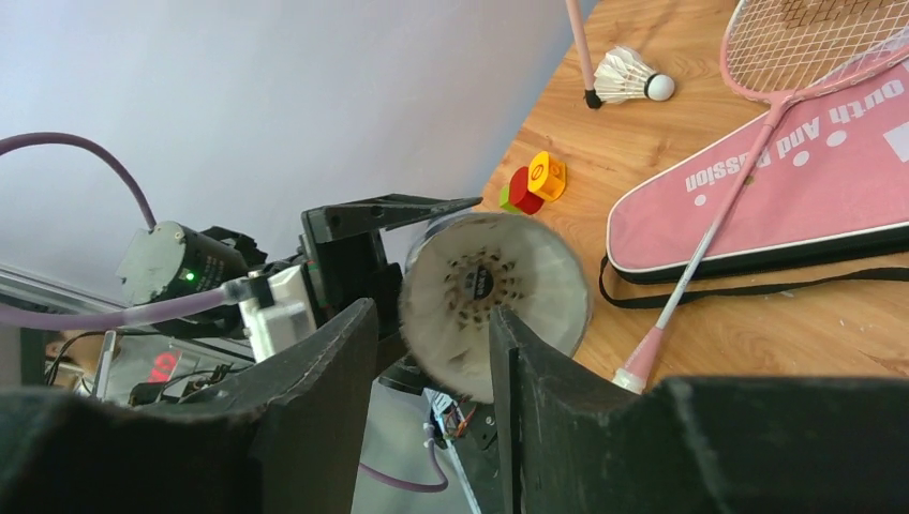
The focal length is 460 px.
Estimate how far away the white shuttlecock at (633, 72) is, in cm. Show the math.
Physical size ≈ 5.3 cm
Opposite edges: (632, 50), (635, 97)
Apparent size = √((635 − 632)² + (97 − 50)²) = 47 px
Distance = focal length × physical size ÷ apparent size = 460 × 5.3 ÷ 47 = 51.9 cm
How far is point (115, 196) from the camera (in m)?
0.67
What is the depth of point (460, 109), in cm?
75.7
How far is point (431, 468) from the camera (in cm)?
58.7
